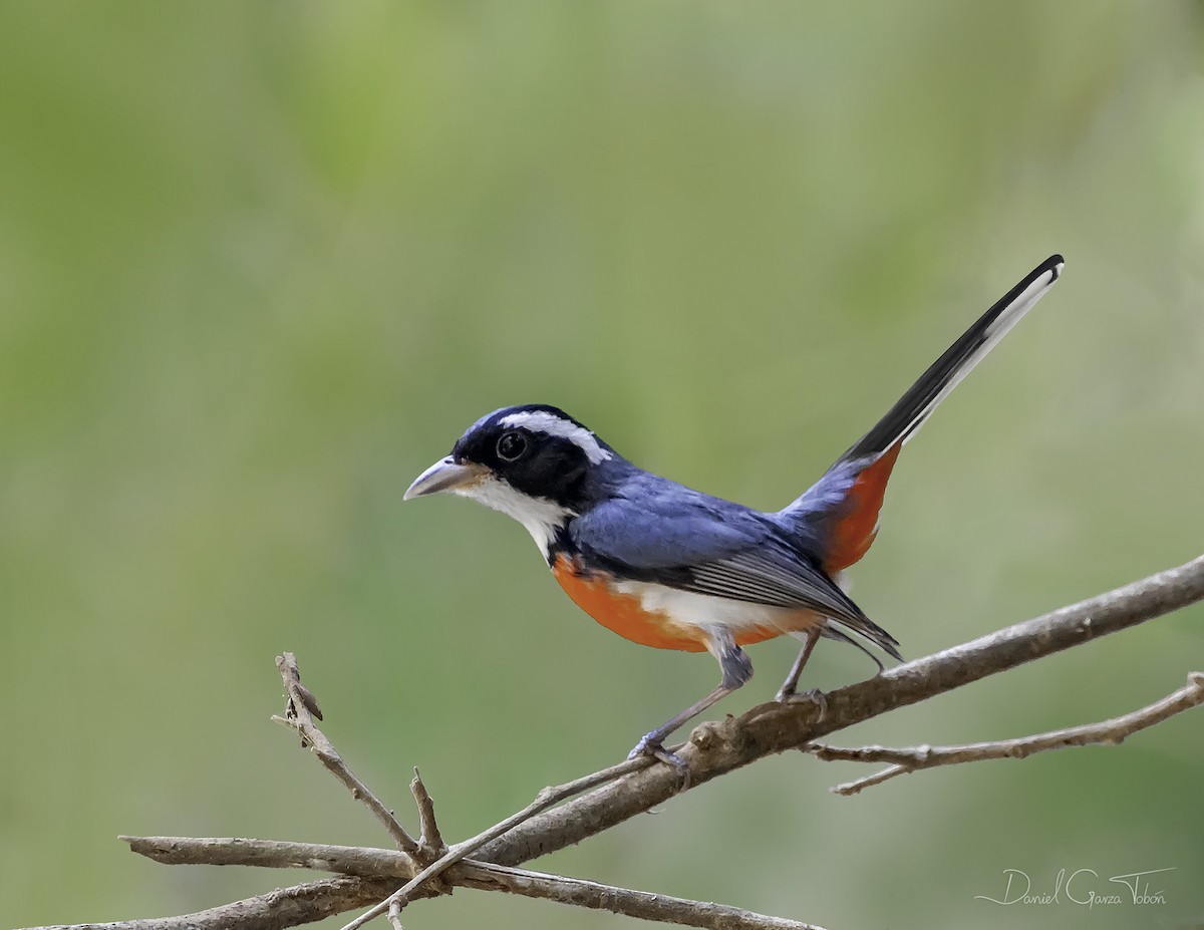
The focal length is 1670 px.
Guess the length of the bird at [698, 534].
[1] 50 mm
[2] 118 mm
[3] 33 mm
[4] 77 mm
[2] 118 mm
how long is the thing, the thin twig at [327, 753]
[1] 136 mm
[2] 34 mm
[3] 68 mm
[4] 271 mm
[2] 34 mm
How wide must the gripper open to fit around the bird at [698, 534]?
[1] 69 mm
[2] 47 mm
[2] 47 mm
Estimate, in the real 3D scene, the distance from the thin twig at [327, 753] to the bird at [698, 534].
[1] 77 mm
[2] 41 mm
[1] 77 mm
